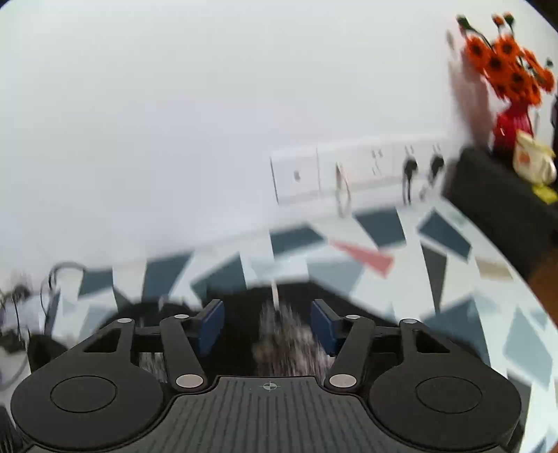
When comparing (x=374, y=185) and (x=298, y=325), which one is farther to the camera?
(x=374, y=185)

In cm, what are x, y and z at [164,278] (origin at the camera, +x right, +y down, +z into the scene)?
(-19.6, 6.8, 47.7)

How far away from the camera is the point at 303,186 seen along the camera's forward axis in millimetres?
474

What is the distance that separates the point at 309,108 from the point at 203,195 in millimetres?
236

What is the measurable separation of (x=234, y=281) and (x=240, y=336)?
0.366 ft

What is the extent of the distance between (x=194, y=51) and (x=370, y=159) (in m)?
0.363

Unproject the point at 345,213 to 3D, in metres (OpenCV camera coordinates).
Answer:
(0.164, -0.062, 0.526)

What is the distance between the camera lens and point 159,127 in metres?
0.363

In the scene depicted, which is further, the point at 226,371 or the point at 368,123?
the point at 368,123

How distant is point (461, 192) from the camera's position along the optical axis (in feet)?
1.591

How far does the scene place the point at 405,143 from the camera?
1.446 feet

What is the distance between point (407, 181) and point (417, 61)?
0.260 metres

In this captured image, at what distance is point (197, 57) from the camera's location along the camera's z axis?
0.306 metres

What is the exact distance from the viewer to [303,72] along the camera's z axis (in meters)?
0.344

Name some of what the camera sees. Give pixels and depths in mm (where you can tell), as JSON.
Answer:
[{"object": "sweater", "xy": [283, 335], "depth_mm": 353}, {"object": "black box", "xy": [502, 195]}]

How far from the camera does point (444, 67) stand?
339 millimetres

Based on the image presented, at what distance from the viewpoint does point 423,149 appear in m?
0.452

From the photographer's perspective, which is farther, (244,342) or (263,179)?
(263,179)
